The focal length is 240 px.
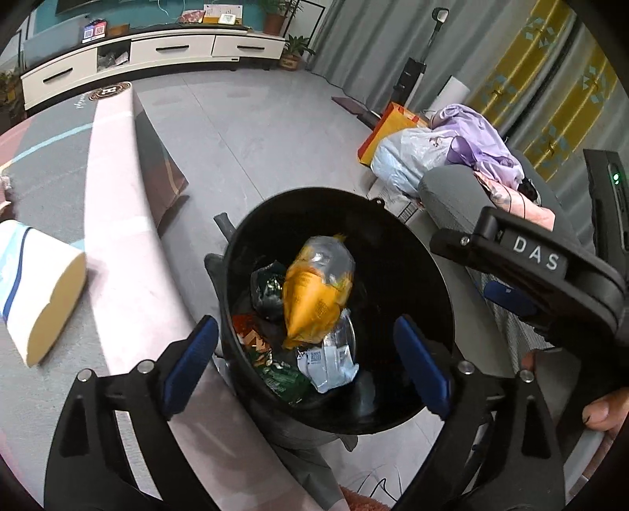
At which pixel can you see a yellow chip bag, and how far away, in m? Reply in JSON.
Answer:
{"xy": [315, 303], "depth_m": 0.223}

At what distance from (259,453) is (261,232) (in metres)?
0.175

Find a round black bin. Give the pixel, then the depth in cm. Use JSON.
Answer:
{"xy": [417, 252], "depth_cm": 24.9}

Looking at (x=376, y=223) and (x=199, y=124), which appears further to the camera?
(x=199, y=124)

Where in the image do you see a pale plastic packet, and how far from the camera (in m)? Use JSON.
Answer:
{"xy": [328, 360], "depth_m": 0.278}

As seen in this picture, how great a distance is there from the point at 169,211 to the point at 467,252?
0.728 metres

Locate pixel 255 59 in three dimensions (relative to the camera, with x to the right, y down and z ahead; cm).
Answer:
(-41.4, -159.6, 149.3)

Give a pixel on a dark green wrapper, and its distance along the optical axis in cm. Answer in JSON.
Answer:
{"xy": [269, 291], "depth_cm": 28.2}

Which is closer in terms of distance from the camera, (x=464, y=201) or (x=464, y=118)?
(x=464, y=201)

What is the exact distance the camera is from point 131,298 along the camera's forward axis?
0.416ft

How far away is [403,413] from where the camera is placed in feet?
0.486

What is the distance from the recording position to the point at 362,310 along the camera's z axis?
33.5 centimetres

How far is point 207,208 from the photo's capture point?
68.7 cm

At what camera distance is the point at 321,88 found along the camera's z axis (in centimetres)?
173.2

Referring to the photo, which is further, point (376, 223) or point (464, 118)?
point (464, 118)

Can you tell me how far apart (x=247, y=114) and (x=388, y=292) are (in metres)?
1.176

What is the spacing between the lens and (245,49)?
4.254 ft

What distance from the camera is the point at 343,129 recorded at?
4.361ft

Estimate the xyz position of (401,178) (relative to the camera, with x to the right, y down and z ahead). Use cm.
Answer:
(35.0, -27.0, 79.9)

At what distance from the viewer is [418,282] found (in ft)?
0.829

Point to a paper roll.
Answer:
(39, 291)

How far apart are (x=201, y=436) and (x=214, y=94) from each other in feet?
5.002
